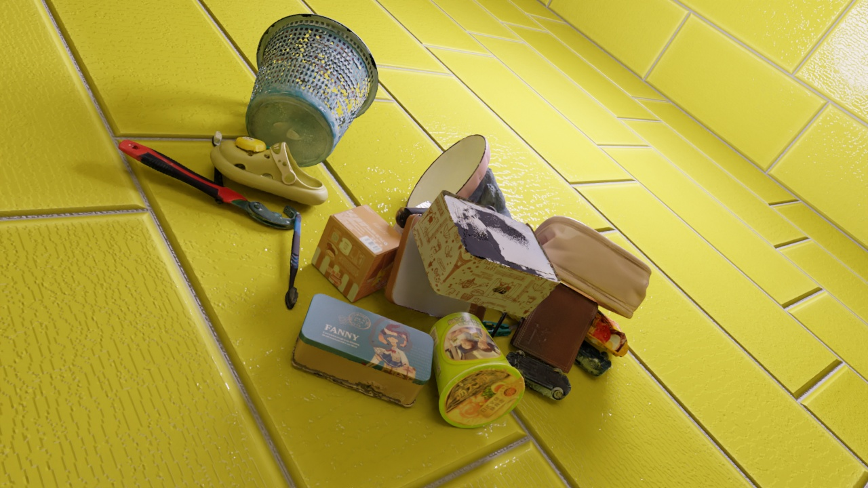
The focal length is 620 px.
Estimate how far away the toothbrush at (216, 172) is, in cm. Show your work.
Opposite edges: (216, 131), (219, 203)
True span parallel to the image plane ≈ 11.3 cm
Span in the image = √((219 − 216)² + (203 − 131)²) = 72 px
Distance from the camera = focal length × true span / span in the image = 620 × 11.3 / 72 = 97.3 cm
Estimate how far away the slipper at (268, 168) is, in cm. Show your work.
Opposite edges: (210, 152), (327, 189)
True span parallel to the image plane ≈ 19.3 cm
Span in the image = √((327 − 210)² + (189 − 152)²) = 123 px
Distance from the camera = focal length × true span / span in the image = 620 × 19.3 / 123 = 97.3 cm
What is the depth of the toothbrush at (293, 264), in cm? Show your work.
Opposite edges: (292, 208), (292, 308)
True span parallel to the image plane ≈ 14.3 cm
Span in the image = 308 − 208 = 100 px
Distance from the camera = focal length × true span / span in the image = 620 × 14.3 / 100 = 88.7 cm
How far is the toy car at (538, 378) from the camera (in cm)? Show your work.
Opposite edges: (506, 357), (571, 388)
True span parallel to the image plane ≈ 10.5 cm
Span in the image = √((571 − 506)² + (388 − 357)²) = 72 px
Distance from the camera = focal length × true span / span in the image = 620 × 10.5 / 72 = 90.4 cm
